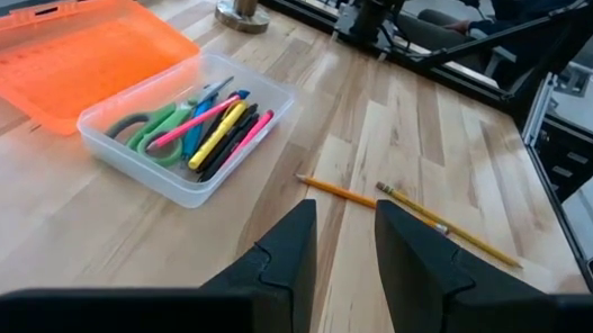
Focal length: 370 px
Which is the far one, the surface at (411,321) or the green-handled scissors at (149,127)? the green-handled scissors at (149,127)
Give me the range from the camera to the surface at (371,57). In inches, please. It's roughly 28.9 inches from the lens.
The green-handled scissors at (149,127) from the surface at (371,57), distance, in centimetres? Looks like 51.2 centimetres.
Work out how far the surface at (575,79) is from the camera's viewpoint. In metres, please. 3.141 metres or so.
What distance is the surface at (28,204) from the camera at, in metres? 0.287 metres or so.
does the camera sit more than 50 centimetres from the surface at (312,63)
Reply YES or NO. YES
